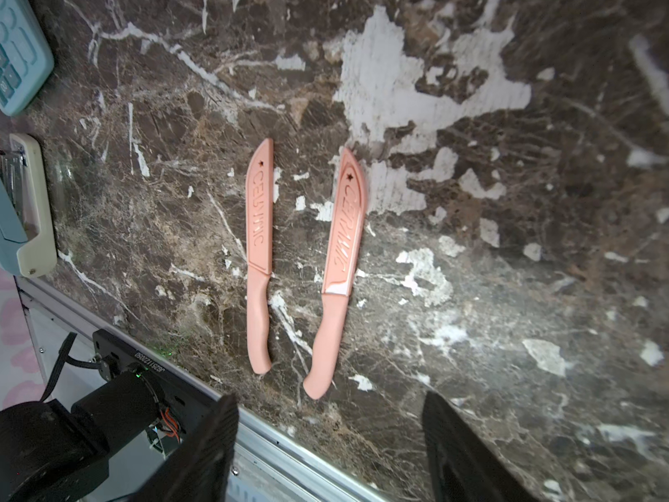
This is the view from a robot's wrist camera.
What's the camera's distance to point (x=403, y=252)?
16.6 centimeters
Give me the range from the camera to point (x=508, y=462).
17.3 centimeters
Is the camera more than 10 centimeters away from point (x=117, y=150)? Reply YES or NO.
YES
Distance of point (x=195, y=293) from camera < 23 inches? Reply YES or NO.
YES
